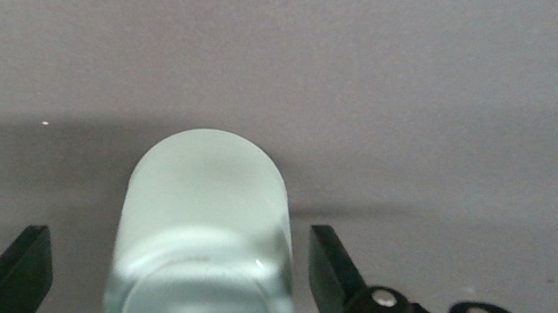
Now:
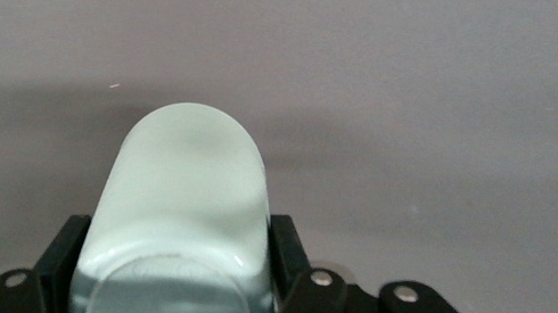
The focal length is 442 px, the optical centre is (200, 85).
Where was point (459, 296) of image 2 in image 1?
out of view
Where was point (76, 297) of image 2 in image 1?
moved
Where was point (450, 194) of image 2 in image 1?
[521, 265]
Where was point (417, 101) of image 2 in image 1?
[466, 134]
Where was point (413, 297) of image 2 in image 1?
on the gripper
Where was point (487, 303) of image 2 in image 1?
out of view
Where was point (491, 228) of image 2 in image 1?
out of view
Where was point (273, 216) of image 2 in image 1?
on the gripper
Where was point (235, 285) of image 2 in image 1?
moved
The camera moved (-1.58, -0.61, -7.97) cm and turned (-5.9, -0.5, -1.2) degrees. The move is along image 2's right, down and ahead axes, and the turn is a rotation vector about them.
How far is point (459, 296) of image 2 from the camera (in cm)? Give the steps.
In image 1: out of view, so can't triangulate
Depth ≈ 30.6 cm
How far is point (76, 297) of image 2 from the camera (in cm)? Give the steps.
In image 1: it moved, so can't triangulate
Depth ≈ 12.0 cm
